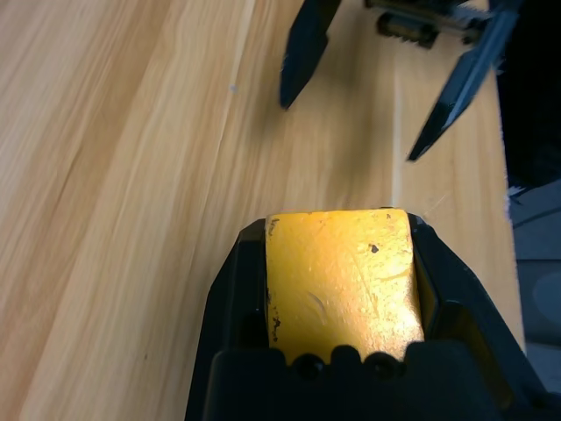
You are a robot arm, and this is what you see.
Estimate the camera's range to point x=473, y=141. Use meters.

About 0.29 m

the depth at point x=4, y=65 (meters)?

About 0.27 m

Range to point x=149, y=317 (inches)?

About 9 in

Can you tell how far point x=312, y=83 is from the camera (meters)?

About 0.30 m

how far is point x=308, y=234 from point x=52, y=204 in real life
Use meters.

About 0.23 m

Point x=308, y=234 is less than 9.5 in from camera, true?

Yes

